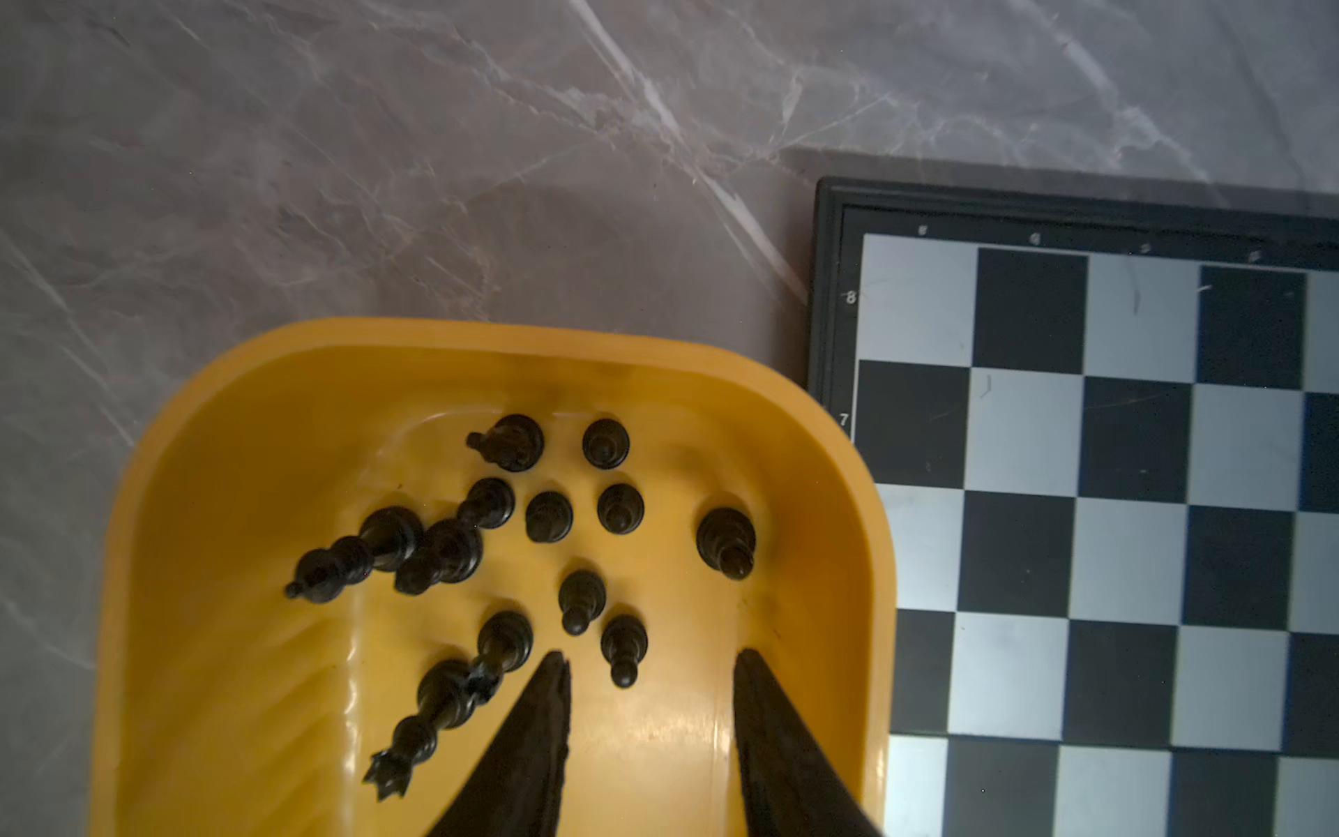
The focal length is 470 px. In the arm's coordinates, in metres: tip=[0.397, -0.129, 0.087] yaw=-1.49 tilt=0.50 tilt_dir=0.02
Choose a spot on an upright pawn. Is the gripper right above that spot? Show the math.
Upright pawn: at (623, 649)
Going straight down, the gripper lands at: (643, 577)
Gap right in the picture ≈ -0.007 m
Gap up in the picture ≈ -0.019 m
Picture right, in the arm's axes = (cos(yaw), sin(yaw)) = (cos(-1.49), sin(-1.49)) = (0.081, -0.997)
Picture up, in the arm's axes = (-sin(yaw), cos(yaw)) = (0.997, 0.081)
Move = gap right × picture right + gap up × picture up = -0.007 × (0.081, -0.997) + (-0.019) × (0.997, 0.081) = (-0.020, 0.005) m
New position = tip + move = (0.397, -0.129) + (-0.020, 0.005) = (0.377, -0.124) m
Distance to move = √((-0.020)² + 0.005²) = 0.021 m
Lined up (within 0.02 m)? 0.021 ≥ 0.02, so no
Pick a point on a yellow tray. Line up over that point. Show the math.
Yellow tray: at (217, 448)
Going straight down, the gripper lands at: (643, 577)
Gap right in the picture ≈ -0.096 m
Gap up in the picture ≈ 0.044 m
Picture right, in the arm's axes = (cos(yaw), sin(yaw)) = (cos(-1.49), sin(-1.49)) = (0.081, -0.997)
Picture up, in the arm's axes = (-sin(yaw), cos(yaw)) = (0.997, 0.081)
Move = gap right × picture right + gap up × picture up = -0.096 × (0.081, -0.997) + 0.044 × (0.997, 0.081) = (0.036, 0.099) m
New position = tip + move = (0.397, -0.129) + (0.036, 0.099) = (0.433, -0.030) m
Distance to move = √(0.036² + 0.099²) = 0.105 m
Already lined up (within 0.02 m)? 0.105 ≥ 0.02, so no
